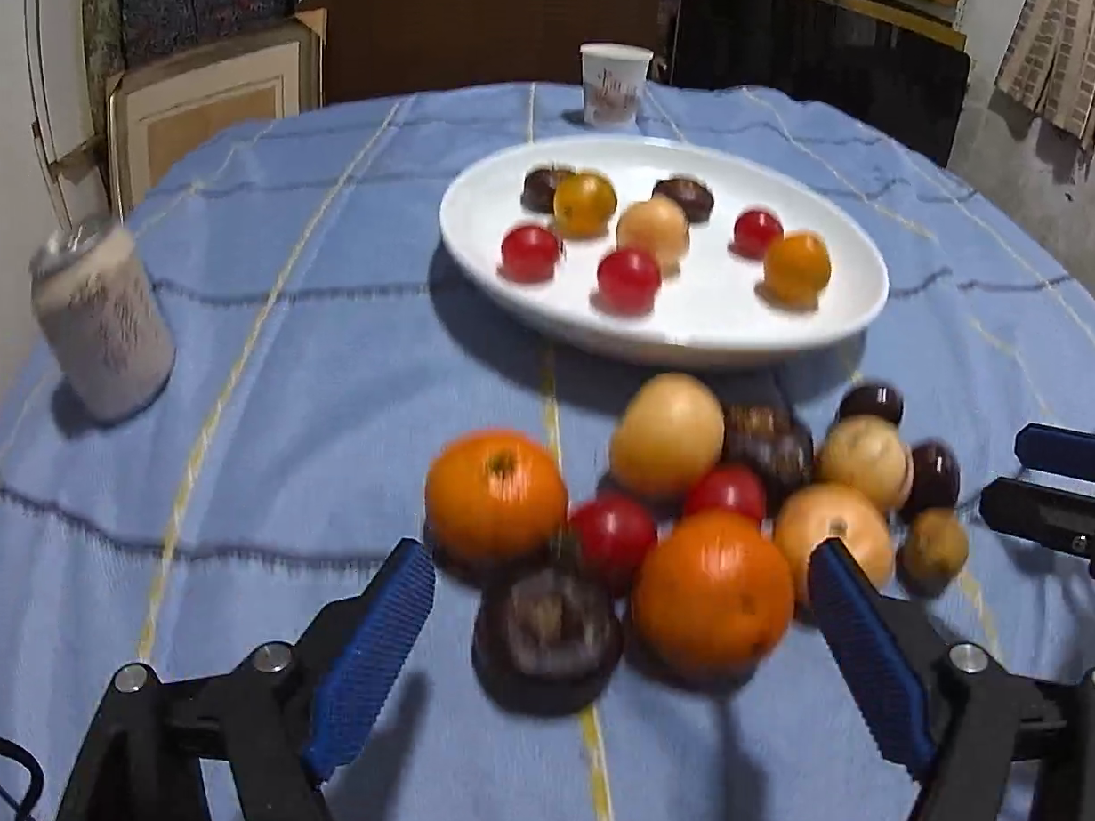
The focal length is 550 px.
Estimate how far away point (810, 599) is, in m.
0.11
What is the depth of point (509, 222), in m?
0.31
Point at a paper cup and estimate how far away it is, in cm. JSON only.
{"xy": [615, 72], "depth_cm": 45.7}
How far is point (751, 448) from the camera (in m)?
0.20
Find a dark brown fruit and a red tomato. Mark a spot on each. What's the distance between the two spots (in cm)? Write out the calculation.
Dark brown fruit: pixel (694, 197), depth ~ 33.7 cm
Red tomato: pixel (733, 490), depth ~ 17.7 cm
Difference in the image plane ~ 16.4 cm
Depth difference = 33.7 - 17.7 = 16.0 cm
Distance = sqrt(difference in the image plane**2 + depth difference**2) = sqrt(16.4**2 + 16.0**2) = 22.9 cm
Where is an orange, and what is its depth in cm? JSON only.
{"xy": [713, 598], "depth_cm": 13.4}
